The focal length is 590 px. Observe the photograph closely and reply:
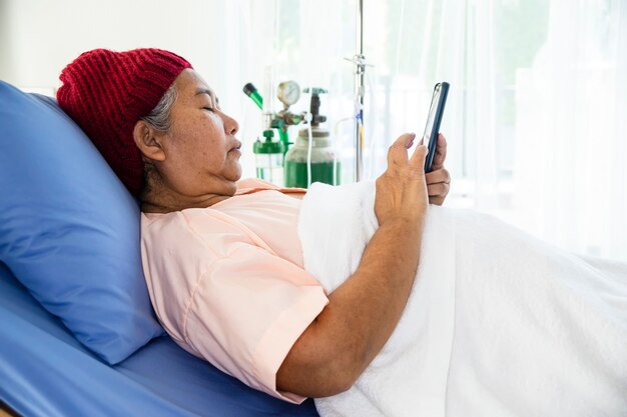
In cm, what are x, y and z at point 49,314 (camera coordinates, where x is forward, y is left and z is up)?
(82, 37, -15)

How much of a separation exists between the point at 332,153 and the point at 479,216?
99cm

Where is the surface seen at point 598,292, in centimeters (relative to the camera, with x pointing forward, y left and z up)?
(92, -44, -13)

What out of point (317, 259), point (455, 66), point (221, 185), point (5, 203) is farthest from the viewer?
point (455, 66)

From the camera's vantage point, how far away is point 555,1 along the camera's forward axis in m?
2.42

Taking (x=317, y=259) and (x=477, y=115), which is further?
(x=477, y=115)

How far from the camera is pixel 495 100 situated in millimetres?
2533

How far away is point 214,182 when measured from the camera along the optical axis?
3.96ft

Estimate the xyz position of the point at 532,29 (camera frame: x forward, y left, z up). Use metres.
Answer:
(2.49, -0.92, 0.75)

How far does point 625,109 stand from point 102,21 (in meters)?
2.32

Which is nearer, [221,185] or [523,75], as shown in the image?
[221,185]

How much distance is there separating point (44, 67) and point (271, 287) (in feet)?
8.08

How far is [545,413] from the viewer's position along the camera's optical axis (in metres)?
0.82

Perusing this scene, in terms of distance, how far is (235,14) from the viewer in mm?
2693

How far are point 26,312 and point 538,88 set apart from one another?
89.2 inches

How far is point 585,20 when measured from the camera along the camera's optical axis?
7.93 feet

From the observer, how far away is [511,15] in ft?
8.16

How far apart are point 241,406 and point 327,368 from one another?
19cm

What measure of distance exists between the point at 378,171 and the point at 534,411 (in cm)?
185

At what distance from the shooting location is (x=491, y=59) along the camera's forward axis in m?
2.49

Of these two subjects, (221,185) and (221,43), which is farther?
(221,43)

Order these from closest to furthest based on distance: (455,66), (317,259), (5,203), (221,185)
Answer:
(5,203)
(317,259)
(221,185)
(455,66)

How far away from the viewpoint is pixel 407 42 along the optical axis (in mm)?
2557
